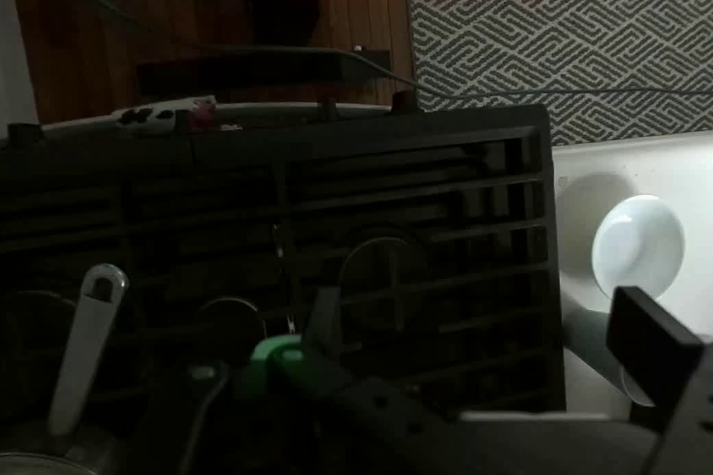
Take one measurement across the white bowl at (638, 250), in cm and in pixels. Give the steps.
Physical size: about 11.6 cm
Edges: (592, 245), (684, 247)
Apparent size = sqrt((684 - 592)^2 + (247 - 245)^2) = 92 px
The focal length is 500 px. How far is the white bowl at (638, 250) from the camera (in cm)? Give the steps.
Depth = focal length * physical size / apparent size = 500 * 11.6 / 92 = 63.0 cm
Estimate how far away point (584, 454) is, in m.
0.087
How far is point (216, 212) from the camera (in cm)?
49.7
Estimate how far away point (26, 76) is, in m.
1.257
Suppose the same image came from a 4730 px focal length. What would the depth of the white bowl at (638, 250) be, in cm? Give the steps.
Depth = focal length * physical size / apparent size = 4730 * 11.6 / 92 = 596.4 cm
